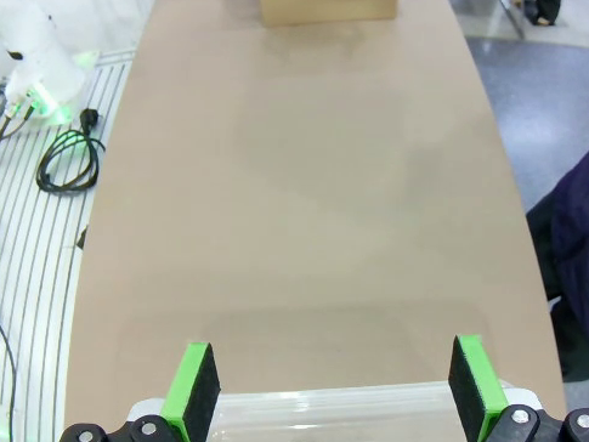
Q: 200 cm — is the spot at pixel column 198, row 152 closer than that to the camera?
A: Yes
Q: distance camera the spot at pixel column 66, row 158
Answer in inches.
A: 32.3 in from the camera.
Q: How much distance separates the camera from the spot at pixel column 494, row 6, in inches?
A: Roughly 85.8 in.
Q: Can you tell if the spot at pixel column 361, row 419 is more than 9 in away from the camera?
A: Yes
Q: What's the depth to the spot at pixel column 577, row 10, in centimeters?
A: Looks like 217.7 cm.
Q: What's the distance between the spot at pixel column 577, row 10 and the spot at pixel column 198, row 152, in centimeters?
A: They're about 276.3 cm apart.
